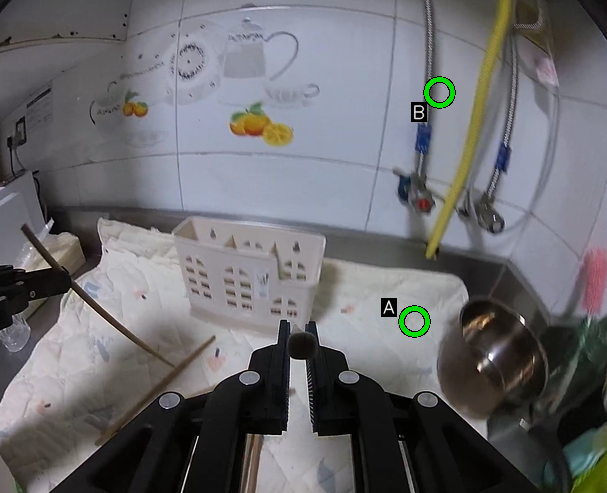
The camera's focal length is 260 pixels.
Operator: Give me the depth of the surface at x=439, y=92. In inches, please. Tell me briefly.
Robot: Approximately 11.4 inches.
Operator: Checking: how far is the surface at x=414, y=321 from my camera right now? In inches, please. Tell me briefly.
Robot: Around 15.8 inches.
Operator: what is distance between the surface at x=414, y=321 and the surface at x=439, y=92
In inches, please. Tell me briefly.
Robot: Roughly 14.8 inches in a straight line.
